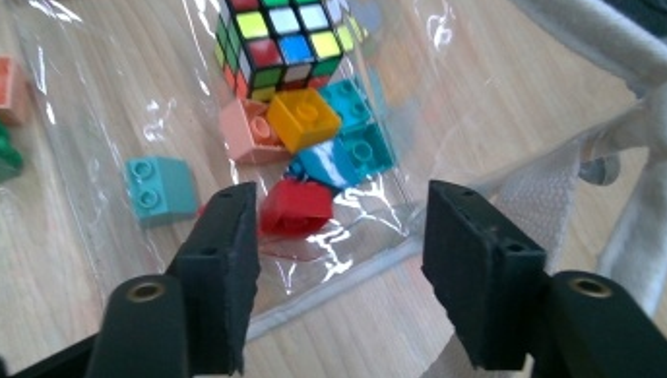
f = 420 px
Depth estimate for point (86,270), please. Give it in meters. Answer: Approximately 0.217 m.
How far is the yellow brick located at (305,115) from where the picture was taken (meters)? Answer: 0.244 m or so.
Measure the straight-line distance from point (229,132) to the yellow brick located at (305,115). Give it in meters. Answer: Roughly 0.045 m in a straight line.
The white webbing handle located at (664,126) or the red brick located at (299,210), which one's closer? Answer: The white webbing handle is nearer.
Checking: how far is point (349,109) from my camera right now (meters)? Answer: Around 0.270 m.
